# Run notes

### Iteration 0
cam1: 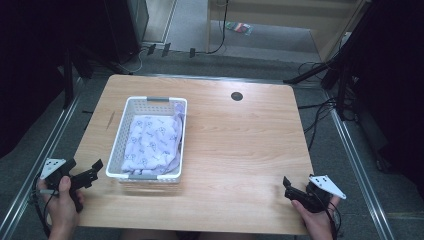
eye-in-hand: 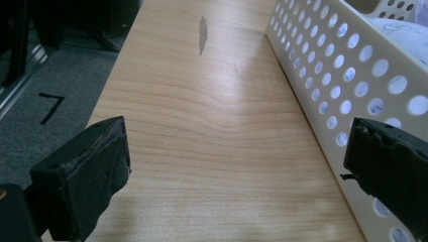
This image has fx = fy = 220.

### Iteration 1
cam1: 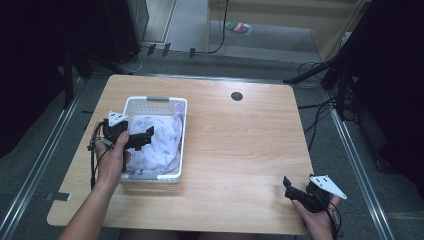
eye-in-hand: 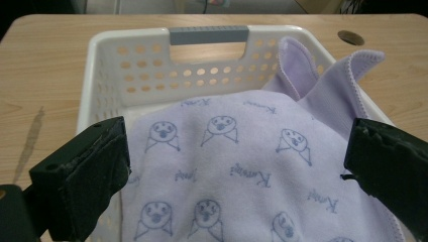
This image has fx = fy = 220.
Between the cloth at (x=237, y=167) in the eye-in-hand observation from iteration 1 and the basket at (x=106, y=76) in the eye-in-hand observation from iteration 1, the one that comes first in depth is the cloth.
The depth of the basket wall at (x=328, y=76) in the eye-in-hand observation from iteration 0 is 0.159 m.
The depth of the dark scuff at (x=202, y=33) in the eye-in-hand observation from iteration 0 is 0.245 m.
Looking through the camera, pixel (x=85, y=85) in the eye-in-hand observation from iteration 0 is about 1.028 m away.
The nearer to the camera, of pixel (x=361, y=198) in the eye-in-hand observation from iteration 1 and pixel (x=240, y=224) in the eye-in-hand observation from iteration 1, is pixel (x=240, y=224) in the eye-in-hand observation from iteration 1.
